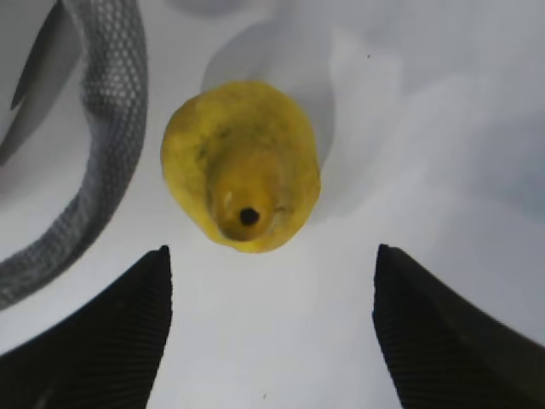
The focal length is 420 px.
<question>Find which of the point at (201, 133) and the point at (75, 81) lies farther from the camera. Answer in JSON.</question>
<answer>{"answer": "point at (75, 81)"}</answer>
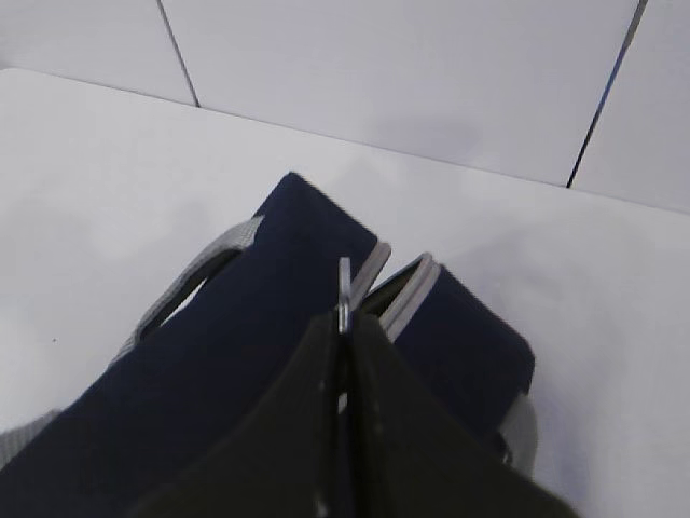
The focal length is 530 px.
<question>Find which of the point at (427, 17) and the point at (512, 173) lies farther from the camera. Answer in JSON.</question>
<answer>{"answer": "point at (512, 173)"}</answer>
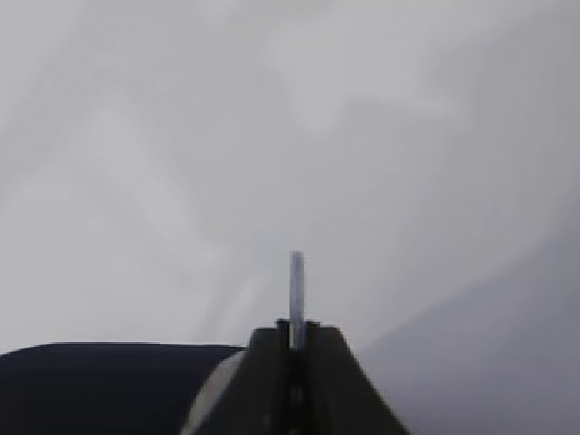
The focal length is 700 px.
<question>Find which of the point at (475, 297) and the point at (213, 214) lies farther from the camera. Answer in JSON.</question>
<answer>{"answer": "point at (213, 214)"}</answer>
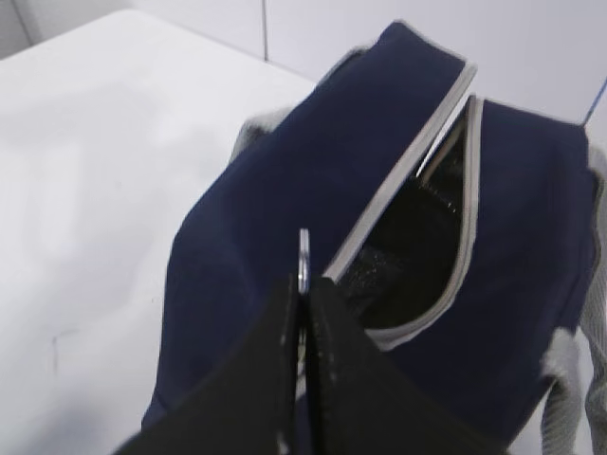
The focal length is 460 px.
<question>Find which of the point at (267, 353) and the point at (58, 128) lies farther from the camera. Answer in JSON.</question>
<answer>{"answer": "point at (58, 128)"}</answer>
